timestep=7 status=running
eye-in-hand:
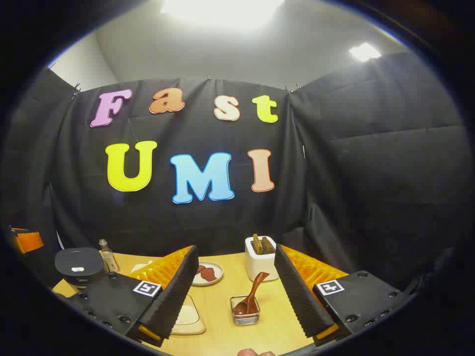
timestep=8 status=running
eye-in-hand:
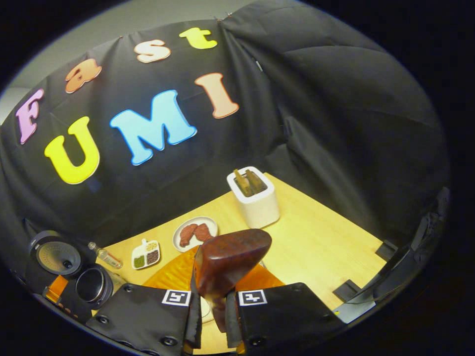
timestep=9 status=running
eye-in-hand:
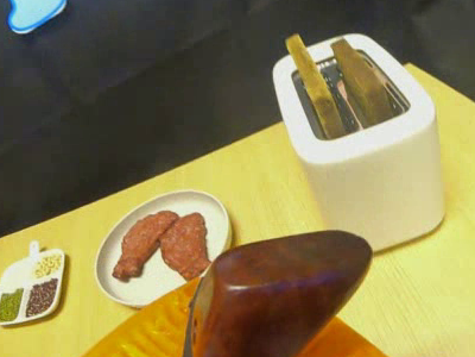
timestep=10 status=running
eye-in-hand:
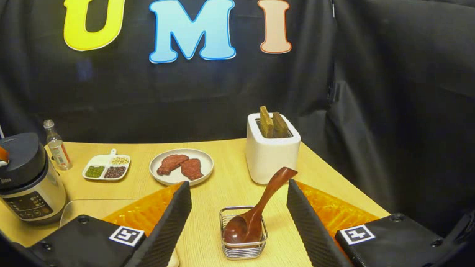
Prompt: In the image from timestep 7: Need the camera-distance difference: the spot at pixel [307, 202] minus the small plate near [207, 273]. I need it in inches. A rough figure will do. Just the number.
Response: 18

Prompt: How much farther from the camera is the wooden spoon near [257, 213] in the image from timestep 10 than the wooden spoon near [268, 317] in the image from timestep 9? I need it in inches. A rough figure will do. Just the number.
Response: 9

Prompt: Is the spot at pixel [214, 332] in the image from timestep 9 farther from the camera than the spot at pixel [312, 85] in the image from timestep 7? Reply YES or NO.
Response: NO

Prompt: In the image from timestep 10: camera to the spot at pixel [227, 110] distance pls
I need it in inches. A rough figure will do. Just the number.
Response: 34

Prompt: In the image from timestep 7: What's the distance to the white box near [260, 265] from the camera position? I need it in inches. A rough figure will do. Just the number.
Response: 19

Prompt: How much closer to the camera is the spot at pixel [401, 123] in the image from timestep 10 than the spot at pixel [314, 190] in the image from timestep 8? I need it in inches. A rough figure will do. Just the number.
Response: 11

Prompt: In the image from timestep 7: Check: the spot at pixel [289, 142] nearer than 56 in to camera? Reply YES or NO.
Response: YES

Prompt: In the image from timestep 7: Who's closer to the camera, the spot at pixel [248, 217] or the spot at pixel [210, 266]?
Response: spot at pixel [210, 266]

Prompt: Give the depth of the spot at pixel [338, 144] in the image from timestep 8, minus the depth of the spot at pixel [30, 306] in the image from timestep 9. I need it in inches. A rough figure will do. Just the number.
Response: 8

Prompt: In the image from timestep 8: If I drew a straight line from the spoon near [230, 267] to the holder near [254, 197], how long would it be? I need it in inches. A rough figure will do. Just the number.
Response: 17

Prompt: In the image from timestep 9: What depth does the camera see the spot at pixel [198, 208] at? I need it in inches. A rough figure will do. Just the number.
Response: 20

